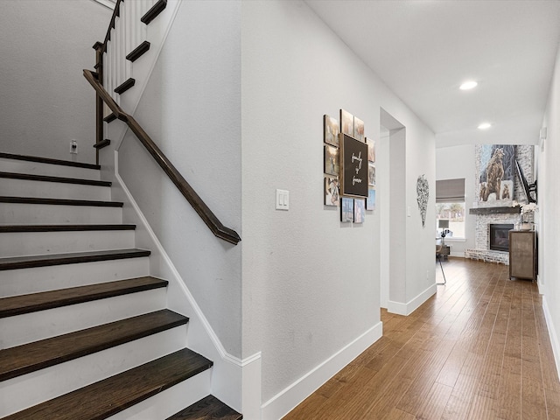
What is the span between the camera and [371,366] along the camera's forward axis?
96.7 inches

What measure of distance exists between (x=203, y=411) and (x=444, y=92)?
3688 millimetres

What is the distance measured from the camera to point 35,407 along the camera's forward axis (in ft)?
4.26

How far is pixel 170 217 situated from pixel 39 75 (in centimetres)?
297

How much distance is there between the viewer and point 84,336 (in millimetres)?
1578

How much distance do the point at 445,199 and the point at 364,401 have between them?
9380mm

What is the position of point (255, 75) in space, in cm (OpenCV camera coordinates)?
(-13, -72, 167)

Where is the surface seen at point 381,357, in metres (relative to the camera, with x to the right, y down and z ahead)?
(0.85, 1.24, 2.61)

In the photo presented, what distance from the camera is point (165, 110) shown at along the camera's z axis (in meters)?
2.13

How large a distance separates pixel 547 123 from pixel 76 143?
5.66 metres

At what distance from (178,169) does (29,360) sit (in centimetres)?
120

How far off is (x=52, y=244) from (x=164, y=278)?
0.75m

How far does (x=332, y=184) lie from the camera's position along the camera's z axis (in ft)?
7.57

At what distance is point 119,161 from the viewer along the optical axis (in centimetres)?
274

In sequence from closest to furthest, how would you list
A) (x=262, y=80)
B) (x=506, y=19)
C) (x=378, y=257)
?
1. (x=262, y=80)
2. (x=506, y=19)
3. (x=378, y=257)

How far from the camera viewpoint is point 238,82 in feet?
5.24

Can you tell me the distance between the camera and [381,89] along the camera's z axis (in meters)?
3.12

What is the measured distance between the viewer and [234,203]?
162 centimetres

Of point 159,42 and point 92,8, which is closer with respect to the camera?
point 159,42

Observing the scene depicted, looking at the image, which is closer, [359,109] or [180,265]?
[180,265]

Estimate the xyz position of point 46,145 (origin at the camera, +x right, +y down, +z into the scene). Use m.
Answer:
(-2.72, -0.75, 3.62)

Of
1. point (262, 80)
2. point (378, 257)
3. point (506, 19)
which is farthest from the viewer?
point (378, 257)

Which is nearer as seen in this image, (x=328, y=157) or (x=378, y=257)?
(x=328, y=157)
